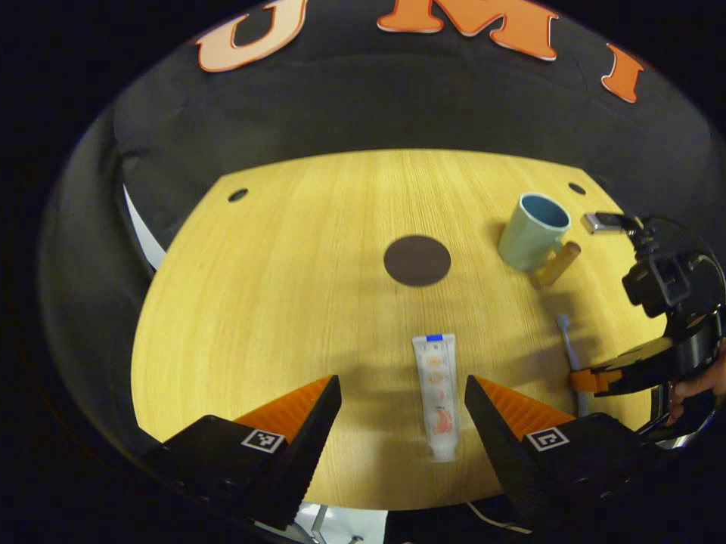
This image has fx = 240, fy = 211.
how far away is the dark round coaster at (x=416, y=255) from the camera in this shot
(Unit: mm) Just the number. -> 345
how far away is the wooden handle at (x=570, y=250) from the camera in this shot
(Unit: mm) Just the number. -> 234
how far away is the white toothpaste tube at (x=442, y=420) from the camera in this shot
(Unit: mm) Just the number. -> 202
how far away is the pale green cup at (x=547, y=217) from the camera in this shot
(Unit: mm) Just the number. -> 297
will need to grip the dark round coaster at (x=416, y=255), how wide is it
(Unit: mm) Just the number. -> 95
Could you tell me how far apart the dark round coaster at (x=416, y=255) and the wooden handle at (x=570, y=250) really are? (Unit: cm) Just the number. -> 21.0
